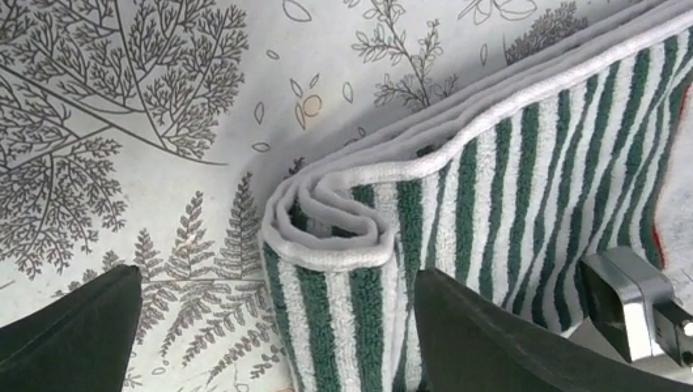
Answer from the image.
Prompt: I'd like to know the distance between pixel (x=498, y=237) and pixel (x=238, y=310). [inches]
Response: Approx. 4.5 in

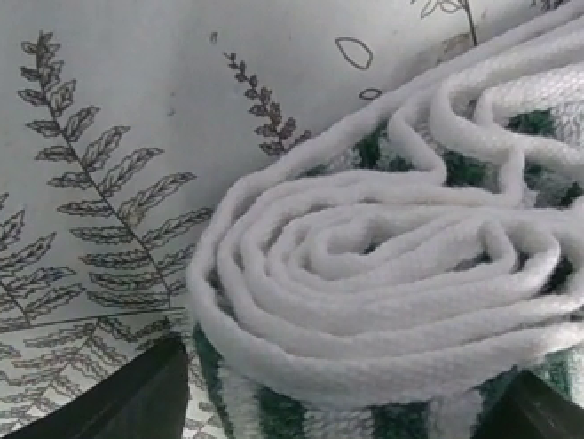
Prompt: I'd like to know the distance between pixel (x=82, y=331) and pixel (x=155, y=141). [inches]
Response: Approx. 1.5 in

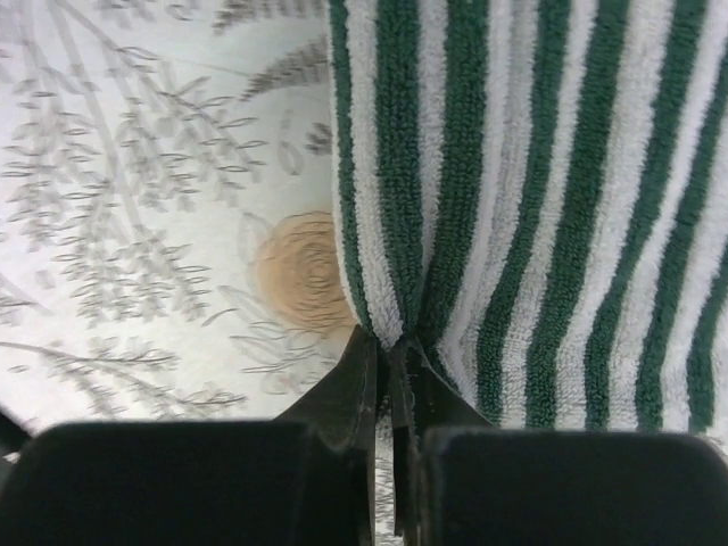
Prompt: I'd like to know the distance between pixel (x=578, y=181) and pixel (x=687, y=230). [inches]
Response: Approx. 1.5 in

